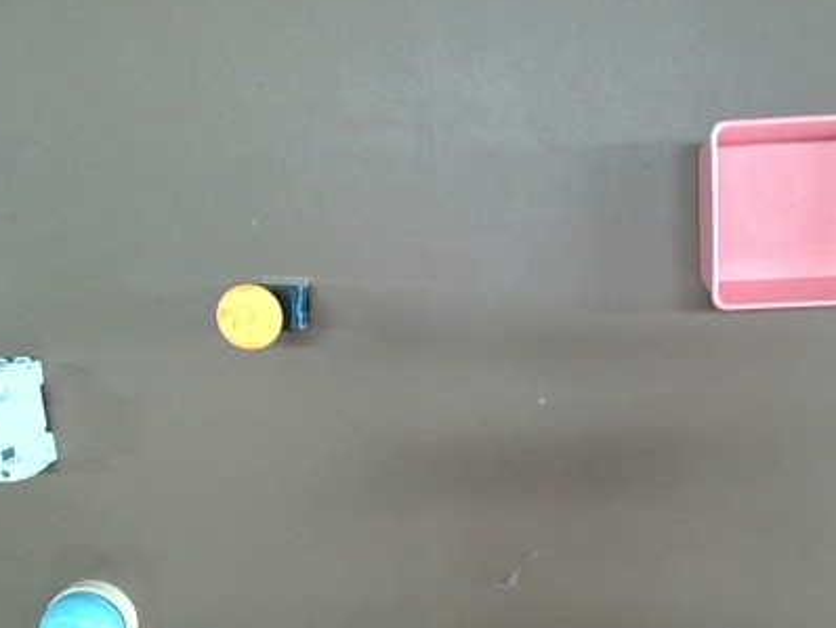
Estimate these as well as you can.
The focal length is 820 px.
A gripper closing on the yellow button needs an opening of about 0.040 meters.
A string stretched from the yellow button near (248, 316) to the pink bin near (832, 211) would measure 0.379 meters.
